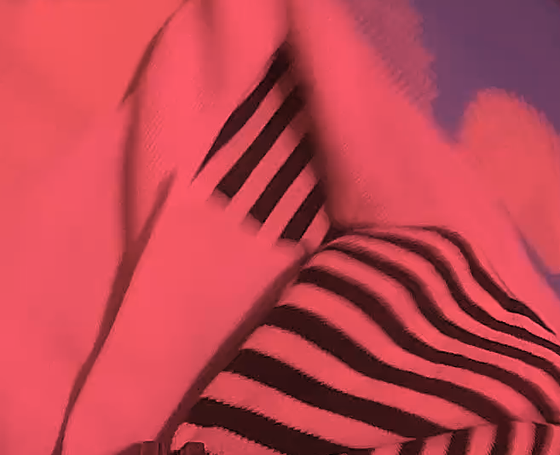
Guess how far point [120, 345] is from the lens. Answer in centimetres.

17.3

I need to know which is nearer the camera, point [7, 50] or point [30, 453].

point [30, 453]

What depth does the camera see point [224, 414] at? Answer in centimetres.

16.9

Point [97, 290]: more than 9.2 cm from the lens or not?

Yep.

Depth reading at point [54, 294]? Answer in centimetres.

16.9

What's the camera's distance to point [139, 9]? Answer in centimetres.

22.6

